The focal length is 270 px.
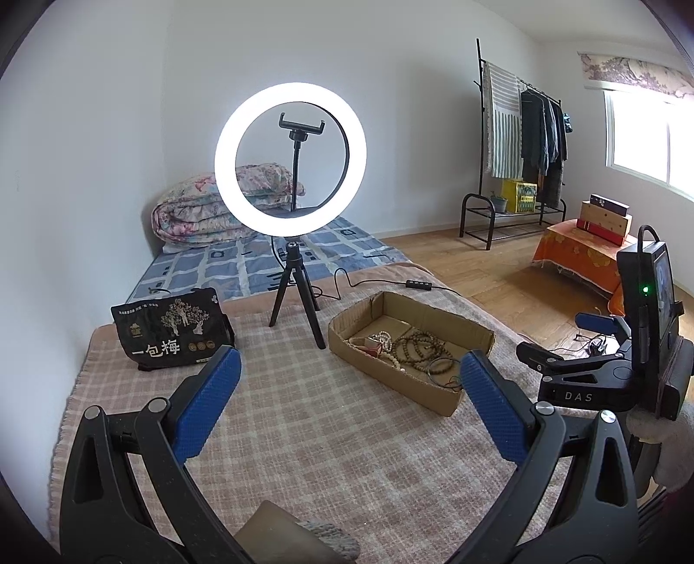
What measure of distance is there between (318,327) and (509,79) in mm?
2383

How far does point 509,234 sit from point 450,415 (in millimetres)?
2290

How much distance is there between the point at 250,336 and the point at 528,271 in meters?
1.694

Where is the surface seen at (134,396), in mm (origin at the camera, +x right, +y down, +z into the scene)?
(-394, 228, 337)

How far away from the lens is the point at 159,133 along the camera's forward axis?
111.5cm

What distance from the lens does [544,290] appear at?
4.096 ft

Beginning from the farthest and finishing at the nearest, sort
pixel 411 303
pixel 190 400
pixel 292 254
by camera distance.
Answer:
pixel 411 303
pixel 292 254
pixel 190 400

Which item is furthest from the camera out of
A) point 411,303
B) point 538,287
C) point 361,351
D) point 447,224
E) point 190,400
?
point 447,224

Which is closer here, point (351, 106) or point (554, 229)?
point (554, 229)

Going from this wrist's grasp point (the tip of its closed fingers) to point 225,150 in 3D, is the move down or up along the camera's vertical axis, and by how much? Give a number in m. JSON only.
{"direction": "up", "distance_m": 0.208}

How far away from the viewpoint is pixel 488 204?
6.457 feet

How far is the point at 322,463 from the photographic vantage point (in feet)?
0.921

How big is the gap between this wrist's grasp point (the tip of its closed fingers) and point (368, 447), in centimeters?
26.3

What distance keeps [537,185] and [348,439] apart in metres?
2.680

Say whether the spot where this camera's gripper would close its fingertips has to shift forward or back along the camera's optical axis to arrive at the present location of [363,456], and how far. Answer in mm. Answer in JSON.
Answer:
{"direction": "forward", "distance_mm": 160}

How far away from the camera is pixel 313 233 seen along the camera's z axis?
47.65 inches

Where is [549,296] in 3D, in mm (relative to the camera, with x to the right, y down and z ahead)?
(1135, 131, 1187)

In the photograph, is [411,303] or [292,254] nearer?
[292,254]

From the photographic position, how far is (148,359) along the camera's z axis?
0.393m

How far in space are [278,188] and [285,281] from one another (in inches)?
29.95

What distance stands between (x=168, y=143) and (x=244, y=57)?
706 millimetres

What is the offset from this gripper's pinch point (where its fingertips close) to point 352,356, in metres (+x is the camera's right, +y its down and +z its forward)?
(0.009, 0.102, 0.296)

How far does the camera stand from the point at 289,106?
33.8cm

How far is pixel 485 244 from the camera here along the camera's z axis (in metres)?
1.922

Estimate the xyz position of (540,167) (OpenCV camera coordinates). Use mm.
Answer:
(1621, -895, 1687)

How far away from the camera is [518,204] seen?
188.6cm

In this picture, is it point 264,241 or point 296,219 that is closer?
point 296,219
